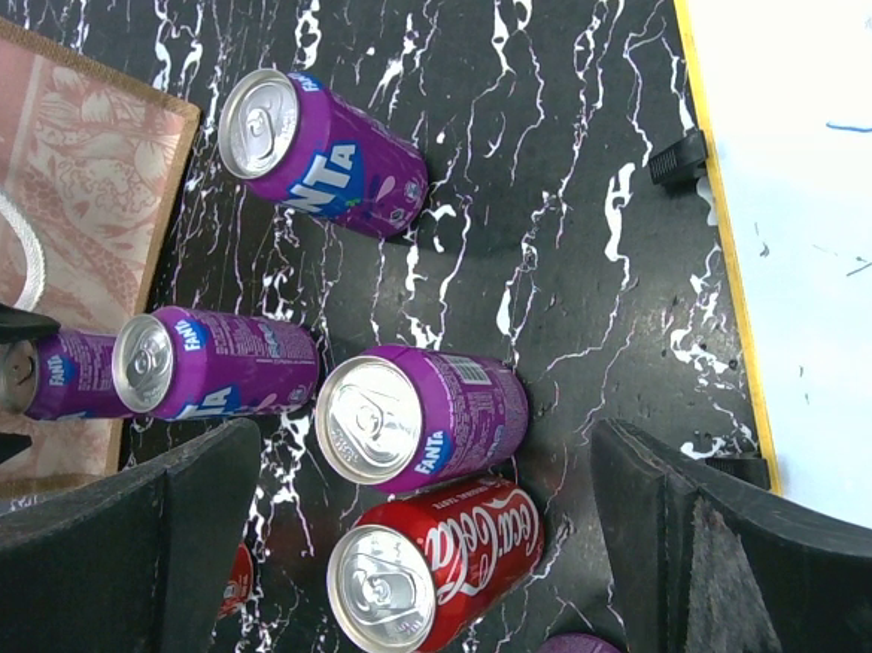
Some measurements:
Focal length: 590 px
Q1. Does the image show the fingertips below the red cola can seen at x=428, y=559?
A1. No.

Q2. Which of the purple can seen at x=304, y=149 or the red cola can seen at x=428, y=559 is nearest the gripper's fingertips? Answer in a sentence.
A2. Weighing the purple can seen at x=304, y=149 against the red cola can seen at x=428, y=559, the one closer to the hand is the red cola can.

